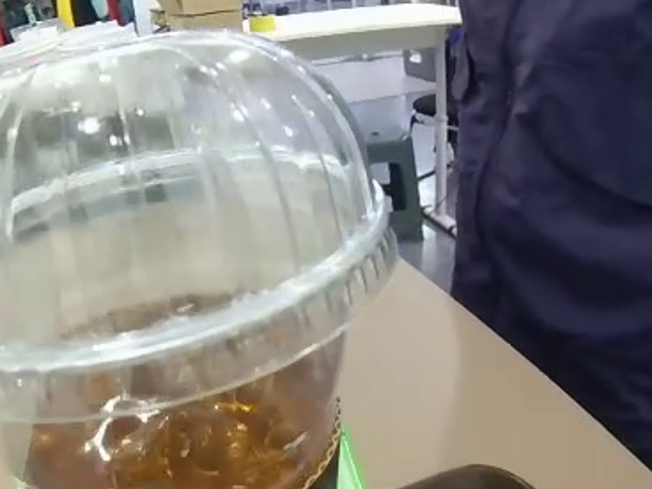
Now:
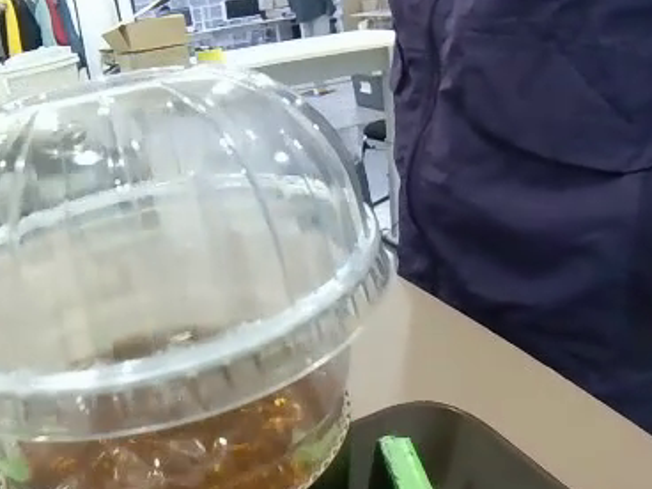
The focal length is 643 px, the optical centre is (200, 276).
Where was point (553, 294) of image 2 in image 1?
[606, 328]
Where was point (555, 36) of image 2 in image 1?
[636, 72]
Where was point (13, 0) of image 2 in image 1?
out of view
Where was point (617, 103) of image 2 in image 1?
out of view
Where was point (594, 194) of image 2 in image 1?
out of view
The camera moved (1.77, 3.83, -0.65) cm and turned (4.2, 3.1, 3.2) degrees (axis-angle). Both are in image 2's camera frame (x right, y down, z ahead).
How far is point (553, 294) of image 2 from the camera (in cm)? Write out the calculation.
Match in image 1: (606, 328)
Lens distortion: too large to triangulate
Depth ≈ 42.2 cm
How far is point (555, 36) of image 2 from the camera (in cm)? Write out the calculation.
Match in image 1: (636, 72)
Lens distortion: too large to triangulate
Depth ≈ 35.6 cm
